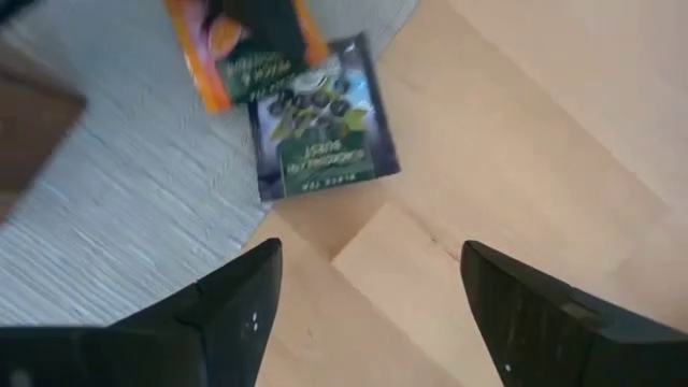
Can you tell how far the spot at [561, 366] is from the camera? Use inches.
2.6 inches
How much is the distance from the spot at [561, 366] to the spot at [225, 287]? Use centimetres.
6.7 centimetres
